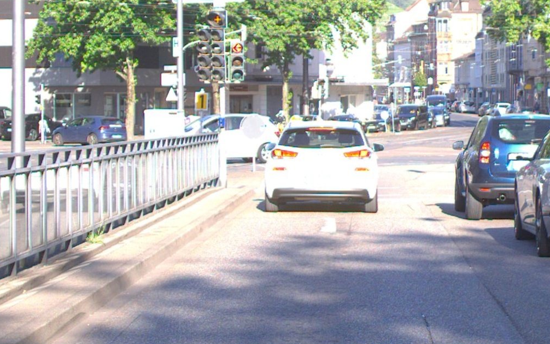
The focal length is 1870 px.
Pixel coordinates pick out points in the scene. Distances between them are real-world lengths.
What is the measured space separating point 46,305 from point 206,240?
8953 mm

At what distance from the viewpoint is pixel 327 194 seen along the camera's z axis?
29184 millimetres

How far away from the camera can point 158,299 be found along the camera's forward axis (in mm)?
15528

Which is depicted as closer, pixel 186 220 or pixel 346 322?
pixel 346 322

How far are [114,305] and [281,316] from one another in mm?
1388

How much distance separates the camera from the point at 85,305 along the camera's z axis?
13.8 meters

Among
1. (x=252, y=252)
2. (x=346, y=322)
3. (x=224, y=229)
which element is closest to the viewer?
(x=346, y=322)

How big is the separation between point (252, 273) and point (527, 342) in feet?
18.0

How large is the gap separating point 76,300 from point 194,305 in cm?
133

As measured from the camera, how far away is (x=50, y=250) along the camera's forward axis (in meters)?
16.0

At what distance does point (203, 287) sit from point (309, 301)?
4.79ft

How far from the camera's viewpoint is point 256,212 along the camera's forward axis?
2934 cm

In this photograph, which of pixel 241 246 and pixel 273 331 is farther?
pixel 241 246

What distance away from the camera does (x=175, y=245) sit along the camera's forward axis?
19.9 m

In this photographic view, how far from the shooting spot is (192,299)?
50.9 feet

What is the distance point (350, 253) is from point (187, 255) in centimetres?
184

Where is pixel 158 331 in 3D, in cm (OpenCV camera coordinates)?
(-82, 112, 1340)

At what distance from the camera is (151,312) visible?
47.8ft

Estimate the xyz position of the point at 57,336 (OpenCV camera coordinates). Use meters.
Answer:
(-1.42, 1.07, 12.32)

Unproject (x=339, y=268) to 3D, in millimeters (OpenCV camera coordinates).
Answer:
(643, 956, 18708)

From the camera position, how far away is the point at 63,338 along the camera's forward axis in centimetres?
1247

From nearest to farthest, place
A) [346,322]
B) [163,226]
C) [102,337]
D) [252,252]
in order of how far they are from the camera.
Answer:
1. [102,337]
2. [346,322]
3. [252,252]
4. [163,226]

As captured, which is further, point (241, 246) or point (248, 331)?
point (241, 246)
